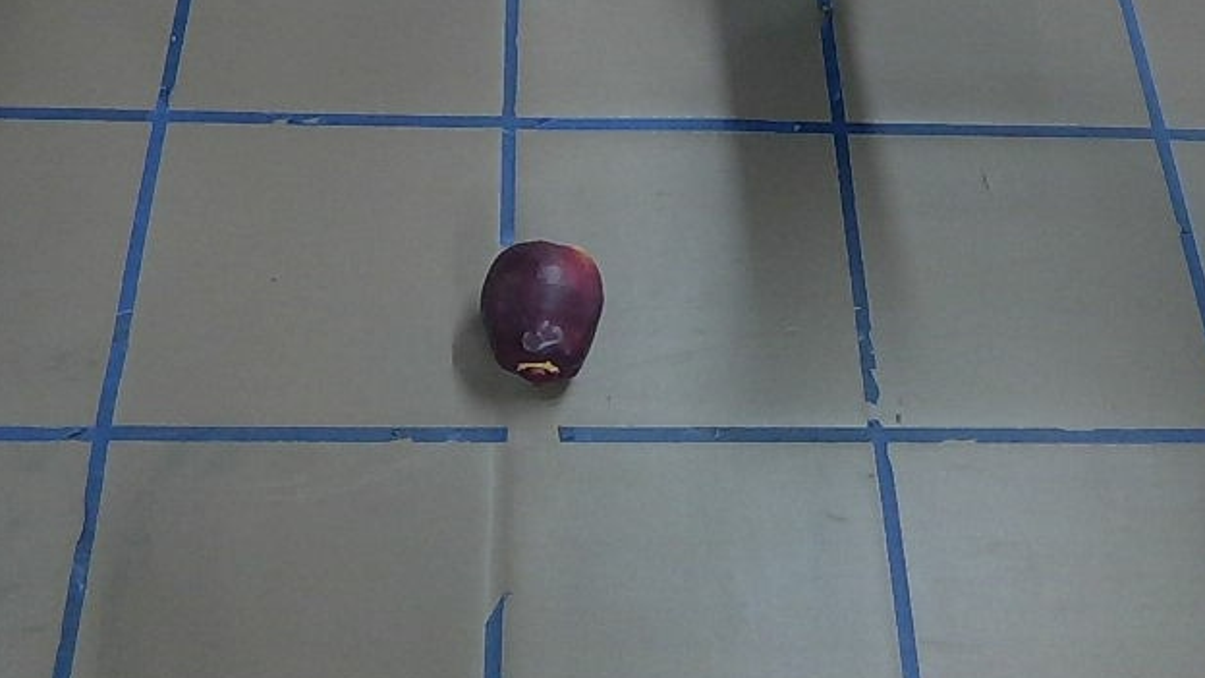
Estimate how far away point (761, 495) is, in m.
0.841
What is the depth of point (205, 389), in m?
0.863
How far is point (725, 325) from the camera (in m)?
0.898
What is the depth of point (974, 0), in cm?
104.6
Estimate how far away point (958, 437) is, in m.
0.868
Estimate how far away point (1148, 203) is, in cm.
96.0
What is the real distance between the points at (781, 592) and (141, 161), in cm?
52.4
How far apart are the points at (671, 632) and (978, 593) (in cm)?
19.0
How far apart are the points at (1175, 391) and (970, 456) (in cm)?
15.2
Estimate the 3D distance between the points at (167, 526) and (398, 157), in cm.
29.4
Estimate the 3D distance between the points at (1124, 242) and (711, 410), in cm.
32.5
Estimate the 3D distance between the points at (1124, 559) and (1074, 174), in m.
0.284
